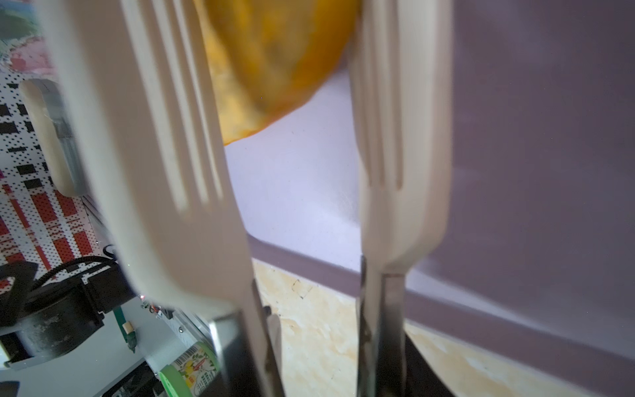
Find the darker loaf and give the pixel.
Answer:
(275,68)

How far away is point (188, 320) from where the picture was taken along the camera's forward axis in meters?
0.349

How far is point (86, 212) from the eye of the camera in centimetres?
55.8

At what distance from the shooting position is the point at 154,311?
1.429 feet

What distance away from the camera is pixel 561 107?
0.065 metres

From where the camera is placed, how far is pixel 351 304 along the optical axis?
0.143m

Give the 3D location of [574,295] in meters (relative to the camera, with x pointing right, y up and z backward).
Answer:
(0.088, -0.033, -0.077)

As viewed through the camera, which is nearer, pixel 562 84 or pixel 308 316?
pixel 562 84

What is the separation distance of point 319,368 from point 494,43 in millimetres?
224

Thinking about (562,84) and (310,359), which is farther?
(310,359)

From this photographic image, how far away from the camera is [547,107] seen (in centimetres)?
6.7

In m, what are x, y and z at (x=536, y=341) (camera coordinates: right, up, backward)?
(0.085, -0.054, -0.087)

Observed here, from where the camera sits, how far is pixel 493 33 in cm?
6.8

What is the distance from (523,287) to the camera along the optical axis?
0.280 ft

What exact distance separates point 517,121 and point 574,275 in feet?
0.174

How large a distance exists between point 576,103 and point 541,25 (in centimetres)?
2.3

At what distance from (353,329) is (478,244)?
10.0 centimetres

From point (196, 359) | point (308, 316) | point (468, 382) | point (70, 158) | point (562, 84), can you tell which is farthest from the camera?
point (70, 158)
